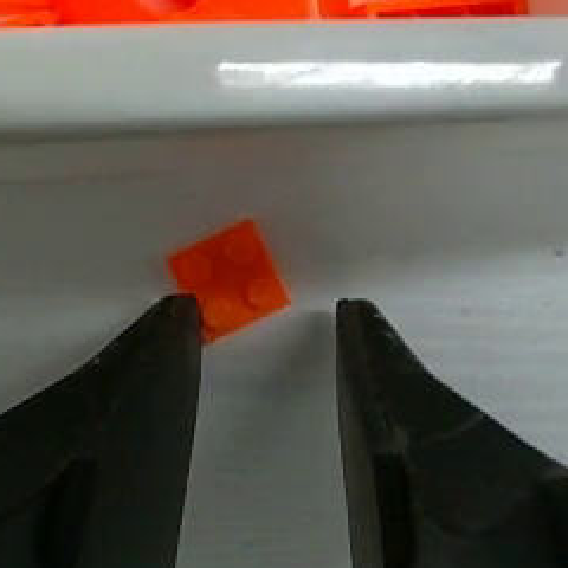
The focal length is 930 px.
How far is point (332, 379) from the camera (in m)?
0.157
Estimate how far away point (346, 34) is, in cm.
6.4
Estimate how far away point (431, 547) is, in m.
0.062
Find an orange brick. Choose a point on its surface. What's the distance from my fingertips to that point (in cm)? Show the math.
Where the fingertips would meet: at (278, 318), depth ≈ 14.9 cm
Orange brick: at (228, 273), depth ≈ 15.4 cm
Ahead = object depth - fingertip depth = 15.4 - 14.9 = 0.5 cm
Right of the fingertips ≈ -0.9 cm
Down from the fingertips ≈ -0.7 cm
Distance = √(ahead² + right² + down²) = √(0.5² + (-0.9)² + (-0.7)²) = 1.2 cm
